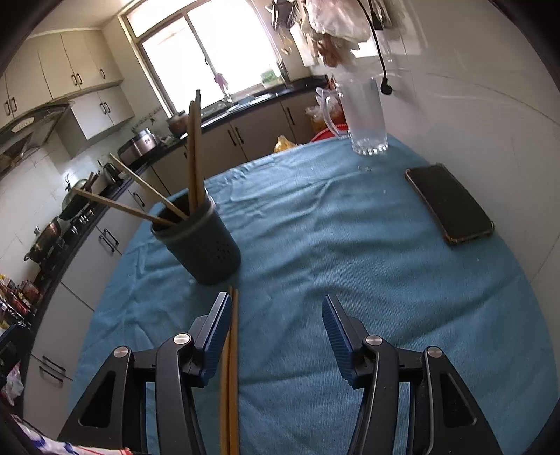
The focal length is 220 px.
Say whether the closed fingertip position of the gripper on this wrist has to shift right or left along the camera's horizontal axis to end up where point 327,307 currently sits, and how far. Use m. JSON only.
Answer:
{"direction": "right", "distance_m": 0.026}

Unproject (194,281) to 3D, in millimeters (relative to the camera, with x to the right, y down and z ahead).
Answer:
(-116, 56, 285)

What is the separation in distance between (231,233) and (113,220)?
1115 mm

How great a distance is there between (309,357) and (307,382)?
0.022 m

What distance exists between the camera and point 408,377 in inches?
2.40

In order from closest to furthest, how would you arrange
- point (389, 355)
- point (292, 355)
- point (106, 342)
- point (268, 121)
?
point (389, 355)
point (292, 355)
point (106, 342)
point (268, 121)

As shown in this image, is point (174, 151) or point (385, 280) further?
point (174, 151)

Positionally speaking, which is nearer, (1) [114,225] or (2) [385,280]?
(2) [385,280]

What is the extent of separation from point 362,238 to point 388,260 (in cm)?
4.4

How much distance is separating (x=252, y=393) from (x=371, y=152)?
1.415ft

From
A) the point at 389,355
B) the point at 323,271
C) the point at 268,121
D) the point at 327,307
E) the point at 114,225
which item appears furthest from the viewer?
the point at 268,121

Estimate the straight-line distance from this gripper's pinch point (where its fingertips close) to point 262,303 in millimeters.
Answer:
101

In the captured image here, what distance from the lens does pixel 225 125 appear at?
4.149 ft

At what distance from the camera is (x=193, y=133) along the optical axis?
21.5 cm

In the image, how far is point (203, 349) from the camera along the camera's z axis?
74mm

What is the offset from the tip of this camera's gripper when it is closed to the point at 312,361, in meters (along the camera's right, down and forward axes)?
(0.029, 0.065, 0.033)

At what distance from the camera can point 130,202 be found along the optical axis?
3.803 feet

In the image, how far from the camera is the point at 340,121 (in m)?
1.045

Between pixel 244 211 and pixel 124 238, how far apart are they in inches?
43.63

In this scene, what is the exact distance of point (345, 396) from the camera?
0.129m

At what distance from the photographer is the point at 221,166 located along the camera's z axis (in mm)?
1473

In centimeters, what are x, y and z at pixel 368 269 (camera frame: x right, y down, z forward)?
(9.5, 2.8, 20.6)

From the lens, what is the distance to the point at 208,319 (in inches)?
3.69

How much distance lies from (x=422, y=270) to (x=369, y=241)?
0.235 feet

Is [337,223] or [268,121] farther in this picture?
[268,121]

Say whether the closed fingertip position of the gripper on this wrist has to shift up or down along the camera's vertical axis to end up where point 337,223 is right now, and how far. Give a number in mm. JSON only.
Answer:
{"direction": "up", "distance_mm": 61}

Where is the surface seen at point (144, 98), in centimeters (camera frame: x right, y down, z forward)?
(-127.3, -138.3, 143.0)
